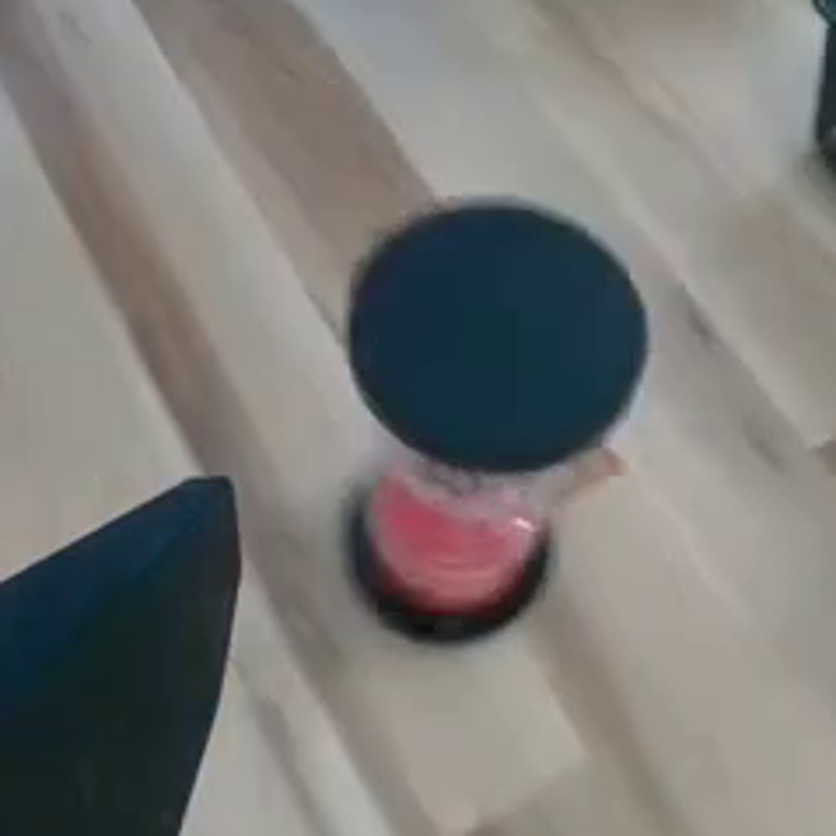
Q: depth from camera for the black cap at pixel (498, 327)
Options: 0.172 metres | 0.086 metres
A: 0.172 metres
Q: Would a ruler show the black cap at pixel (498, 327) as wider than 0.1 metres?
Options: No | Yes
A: No
